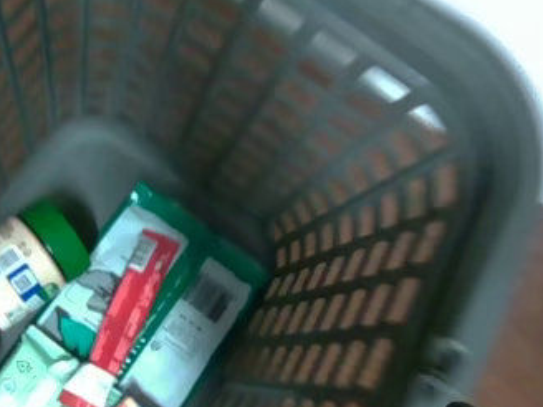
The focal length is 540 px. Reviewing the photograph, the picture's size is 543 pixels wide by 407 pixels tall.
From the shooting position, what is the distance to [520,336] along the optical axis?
602 mm

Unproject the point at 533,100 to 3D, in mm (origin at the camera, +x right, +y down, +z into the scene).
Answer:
(127, -51, 298)

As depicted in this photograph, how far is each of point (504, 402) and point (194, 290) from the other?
342mm

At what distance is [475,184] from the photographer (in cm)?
29.8

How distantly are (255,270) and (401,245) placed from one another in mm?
172

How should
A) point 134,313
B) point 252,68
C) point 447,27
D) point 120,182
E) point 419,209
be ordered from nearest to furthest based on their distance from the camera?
point 447,27 < point 419,209 < point 252,68 < point 134,313 < point 120,182

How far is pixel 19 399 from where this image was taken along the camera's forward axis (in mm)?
352

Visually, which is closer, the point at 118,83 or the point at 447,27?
the point at 447,27

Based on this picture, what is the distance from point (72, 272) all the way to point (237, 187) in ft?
0.522

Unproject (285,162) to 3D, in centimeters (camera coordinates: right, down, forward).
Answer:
(0.8, -3.0, 41.1)

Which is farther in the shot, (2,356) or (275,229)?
(275,229)

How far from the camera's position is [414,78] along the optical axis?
31.6cm

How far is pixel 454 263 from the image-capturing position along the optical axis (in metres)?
0.271

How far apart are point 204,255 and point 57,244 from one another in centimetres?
13.3

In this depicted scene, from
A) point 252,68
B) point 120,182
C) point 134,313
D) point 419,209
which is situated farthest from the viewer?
point 120,182

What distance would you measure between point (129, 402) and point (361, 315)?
7.30 inches

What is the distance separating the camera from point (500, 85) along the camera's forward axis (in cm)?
29.6

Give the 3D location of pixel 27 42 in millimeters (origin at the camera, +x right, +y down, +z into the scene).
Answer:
(-154, -103, 324)

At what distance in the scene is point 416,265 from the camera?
297mm

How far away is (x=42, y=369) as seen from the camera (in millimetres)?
368

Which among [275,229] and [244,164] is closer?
[244,164]

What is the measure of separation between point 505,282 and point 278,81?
0.585ft

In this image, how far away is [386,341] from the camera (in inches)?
10.80
